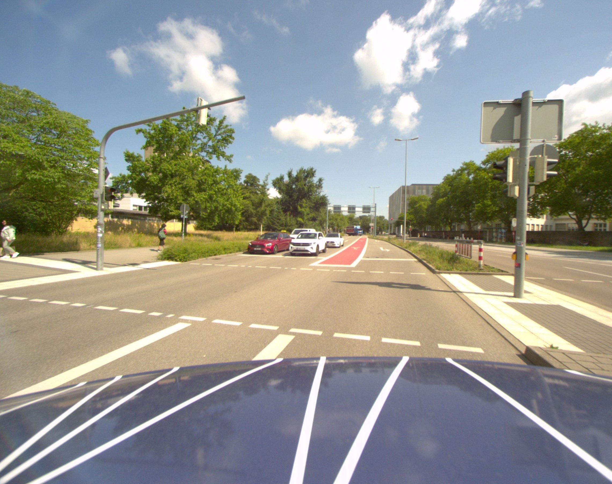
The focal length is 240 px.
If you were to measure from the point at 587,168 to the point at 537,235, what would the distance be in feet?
47.7

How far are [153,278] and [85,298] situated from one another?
2575 mm

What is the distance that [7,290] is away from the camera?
742 cm

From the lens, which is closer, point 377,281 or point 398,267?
point 377,281

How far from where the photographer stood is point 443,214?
183 feet

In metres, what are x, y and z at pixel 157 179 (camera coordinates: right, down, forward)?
(-13.66, -5.81, 23.69)

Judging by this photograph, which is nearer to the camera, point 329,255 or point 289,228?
point 329,255

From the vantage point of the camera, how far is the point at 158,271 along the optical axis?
1074cm

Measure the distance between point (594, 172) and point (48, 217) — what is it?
181 feet

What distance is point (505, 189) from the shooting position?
17.1ft

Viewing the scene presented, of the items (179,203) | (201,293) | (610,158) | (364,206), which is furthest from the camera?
(364,206)

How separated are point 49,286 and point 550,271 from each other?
58.5 feet

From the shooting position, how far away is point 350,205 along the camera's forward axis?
54.3 meters

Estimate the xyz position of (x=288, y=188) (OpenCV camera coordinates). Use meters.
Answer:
(-4.75, -15.24, 69.67)

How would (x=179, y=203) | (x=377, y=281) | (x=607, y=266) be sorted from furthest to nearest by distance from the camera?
1. (x=179, y=203)
2. (x=607, y=266)
3. (x=377, y=281)

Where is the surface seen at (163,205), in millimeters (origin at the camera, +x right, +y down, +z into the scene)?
(-14651, -3832, 26519)

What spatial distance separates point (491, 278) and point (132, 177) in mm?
27540

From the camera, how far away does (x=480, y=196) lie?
141ft

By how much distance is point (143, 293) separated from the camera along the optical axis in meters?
7.12

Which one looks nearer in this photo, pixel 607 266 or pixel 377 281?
pixel 377 281

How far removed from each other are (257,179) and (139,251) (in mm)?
29931

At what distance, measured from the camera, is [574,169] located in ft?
116

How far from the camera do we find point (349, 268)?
11.1m
